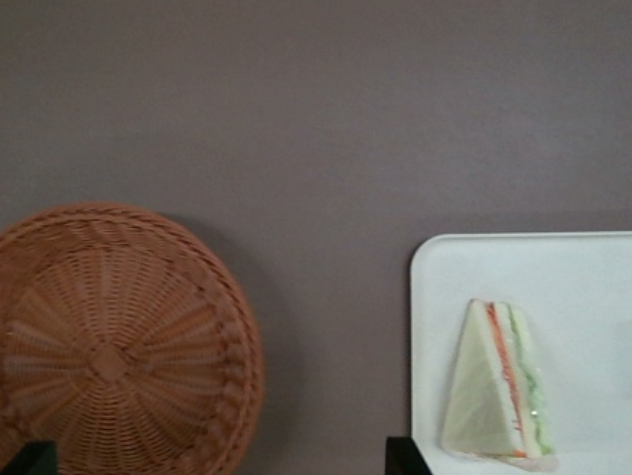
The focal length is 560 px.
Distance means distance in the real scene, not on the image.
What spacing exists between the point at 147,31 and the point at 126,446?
392 mm

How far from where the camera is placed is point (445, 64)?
0.527 meters

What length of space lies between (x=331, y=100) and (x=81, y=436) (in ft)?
1.294

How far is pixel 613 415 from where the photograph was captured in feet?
1.735

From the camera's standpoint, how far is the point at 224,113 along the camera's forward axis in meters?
0.528

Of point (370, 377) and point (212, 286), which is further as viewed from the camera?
point (370, 377)

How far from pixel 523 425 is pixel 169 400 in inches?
12.20

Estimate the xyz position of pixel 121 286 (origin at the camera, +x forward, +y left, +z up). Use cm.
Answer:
(51.6, 18.2, -4.6)

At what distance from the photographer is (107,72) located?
527 millimetres

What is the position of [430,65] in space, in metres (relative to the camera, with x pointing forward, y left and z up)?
(0.528, -0.106, 0.160)

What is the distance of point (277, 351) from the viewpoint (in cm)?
53.0

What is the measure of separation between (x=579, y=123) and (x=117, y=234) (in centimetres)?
43.7

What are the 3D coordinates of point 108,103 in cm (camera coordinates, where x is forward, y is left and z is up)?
(52.8, 19.7, 12.7)

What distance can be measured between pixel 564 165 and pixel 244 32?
324mm

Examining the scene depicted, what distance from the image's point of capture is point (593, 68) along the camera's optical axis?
0.527 m

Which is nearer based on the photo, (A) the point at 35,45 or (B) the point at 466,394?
(B) the point at 466,394

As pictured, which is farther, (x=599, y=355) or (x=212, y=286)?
(x=599, y=355)

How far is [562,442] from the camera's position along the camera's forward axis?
53.0 centimetres

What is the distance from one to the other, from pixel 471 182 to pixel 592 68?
153 mm

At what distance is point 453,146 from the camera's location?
0.528 meters

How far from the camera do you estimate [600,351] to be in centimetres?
52.8
